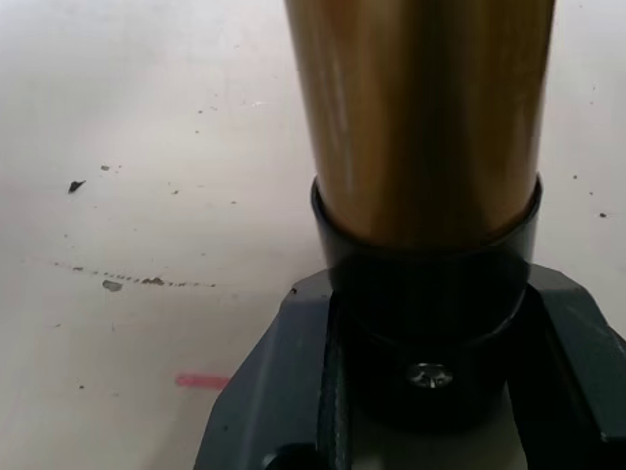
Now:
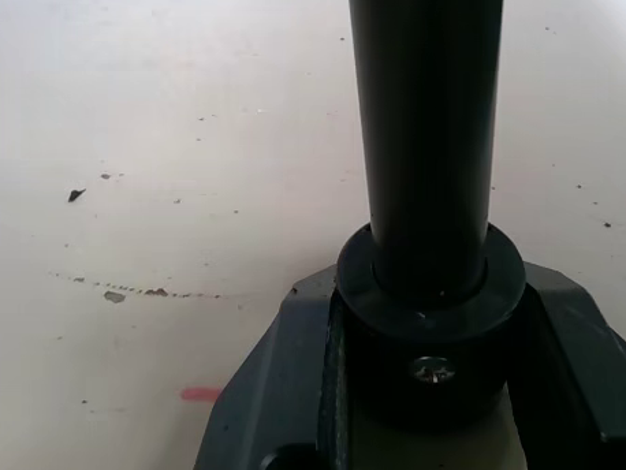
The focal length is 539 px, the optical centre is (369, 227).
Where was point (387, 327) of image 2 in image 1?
moved
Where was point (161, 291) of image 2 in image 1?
[158, 280]
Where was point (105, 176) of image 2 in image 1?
[105, 168]
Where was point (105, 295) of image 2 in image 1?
[103, 284]
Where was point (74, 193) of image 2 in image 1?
[74, 184]
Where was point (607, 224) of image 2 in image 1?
[602, 215]
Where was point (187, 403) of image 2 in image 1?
[182, 390]
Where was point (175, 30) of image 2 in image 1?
[176, 24]
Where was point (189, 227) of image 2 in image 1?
[186, 218]
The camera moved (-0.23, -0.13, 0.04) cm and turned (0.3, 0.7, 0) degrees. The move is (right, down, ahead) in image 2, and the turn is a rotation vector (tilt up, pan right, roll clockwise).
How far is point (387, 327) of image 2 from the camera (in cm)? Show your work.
Same point in image 1: it moved, so can't triangulate
Estimated depth ≈ 7.2 cm
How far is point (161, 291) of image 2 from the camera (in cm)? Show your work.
Same point in image 1: (158, 280)
Lens distortion: small
Corrected for the turn = (158, 280) rotated by (-0.3, -0.7, 0) degrees = (150, 283)
Shift in x = 150 − 161 = -11 px
Pixels from centre = 150 − 369 = -219 px
Depth = (focal length × move right − pixels from centre × move ahead) ÷ shift = (539 × (-0.23) − (-219) × 0.04) ÷ (-11) = (-123.97 − (-8.76)) ÷ (-11) = -115.21 ÷ (-11) = 10.5 cm
